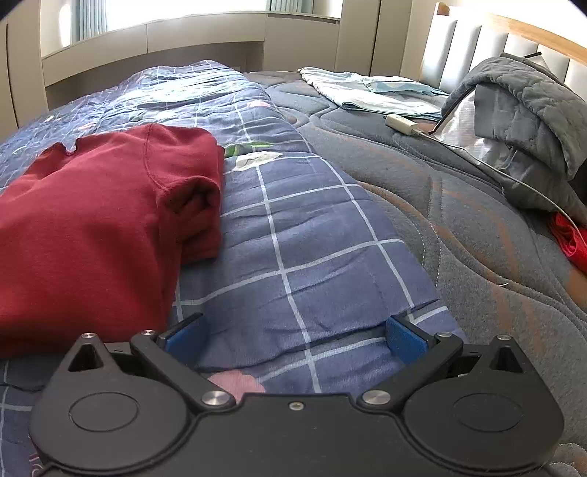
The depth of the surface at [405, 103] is 69.8 centimetres.
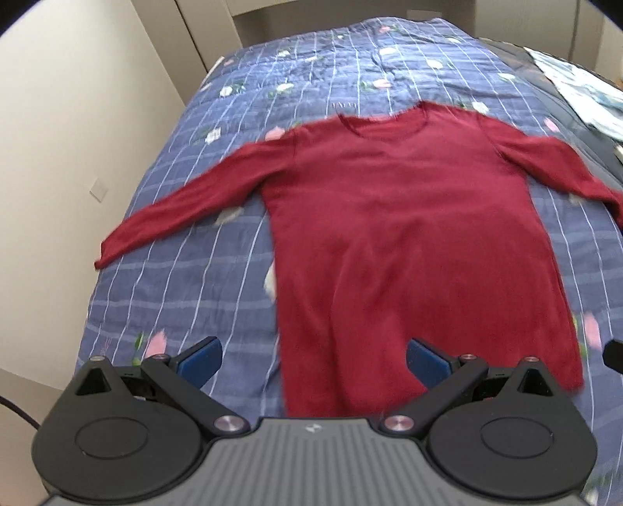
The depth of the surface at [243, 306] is 36.3 centimetres.
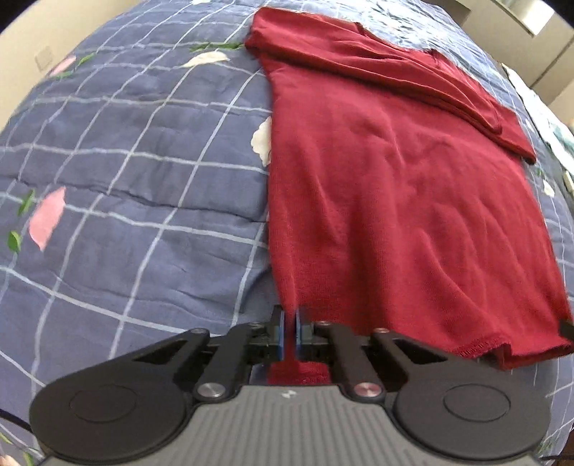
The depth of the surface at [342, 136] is 21.0 centimetres.
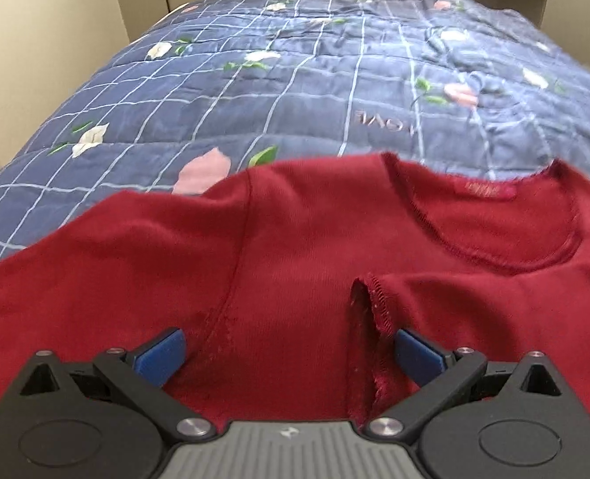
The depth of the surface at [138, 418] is 5.7 centimetres.
